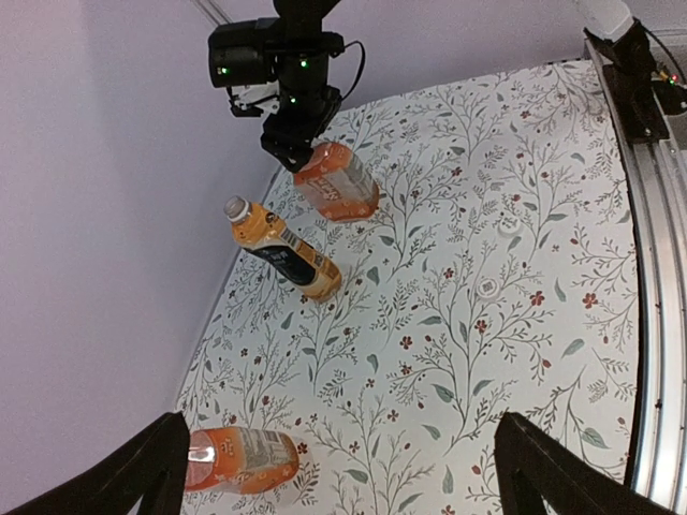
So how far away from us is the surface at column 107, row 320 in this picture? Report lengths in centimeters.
55.0
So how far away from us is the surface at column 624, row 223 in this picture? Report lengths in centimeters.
34.9
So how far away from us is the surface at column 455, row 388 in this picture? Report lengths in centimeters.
37.6
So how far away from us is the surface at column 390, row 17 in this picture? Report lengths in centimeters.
65.2
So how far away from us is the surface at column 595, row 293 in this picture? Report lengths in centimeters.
33.6
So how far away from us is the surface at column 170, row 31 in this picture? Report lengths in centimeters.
63.9
